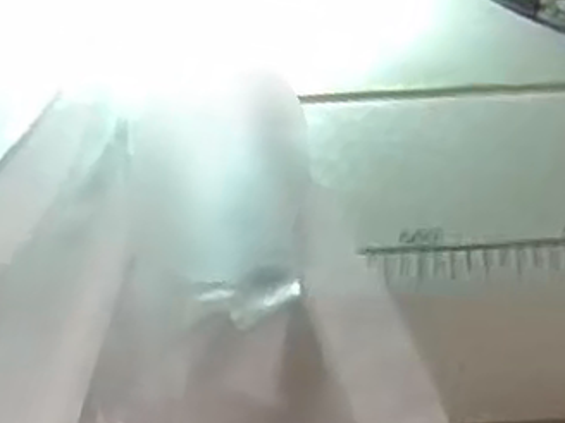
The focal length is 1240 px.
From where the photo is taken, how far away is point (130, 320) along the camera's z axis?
358 millimetres

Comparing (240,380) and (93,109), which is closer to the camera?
(240,380)

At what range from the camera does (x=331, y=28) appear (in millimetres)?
441

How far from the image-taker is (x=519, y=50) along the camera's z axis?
0.425 meters

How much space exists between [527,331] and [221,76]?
0.139 m

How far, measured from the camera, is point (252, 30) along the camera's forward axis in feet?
1.439

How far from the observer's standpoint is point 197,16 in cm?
43.9

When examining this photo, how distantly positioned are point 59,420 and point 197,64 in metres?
0.150

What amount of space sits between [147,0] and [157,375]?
0.144m

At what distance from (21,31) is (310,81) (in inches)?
3.75

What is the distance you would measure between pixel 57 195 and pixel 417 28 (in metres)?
0.143

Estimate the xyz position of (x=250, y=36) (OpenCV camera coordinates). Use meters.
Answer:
(-0.011, -0.060, 0.438)

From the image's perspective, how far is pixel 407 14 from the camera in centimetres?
44.2

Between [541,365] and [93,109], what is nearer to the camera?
[541,365]

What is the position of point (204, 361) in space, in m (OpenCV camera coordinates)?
(-0.023, 0.044, 0.361)

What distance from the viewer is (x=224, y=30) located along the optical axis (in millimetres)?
438

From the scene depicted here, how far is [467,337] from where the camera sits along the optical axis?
0.362 meters

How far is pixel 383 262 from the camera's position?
1.213 ft

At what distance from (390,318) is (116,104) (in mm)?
117

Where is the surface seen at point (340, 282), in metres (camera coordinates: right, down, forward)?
(0.017, 0.021, 0.361)
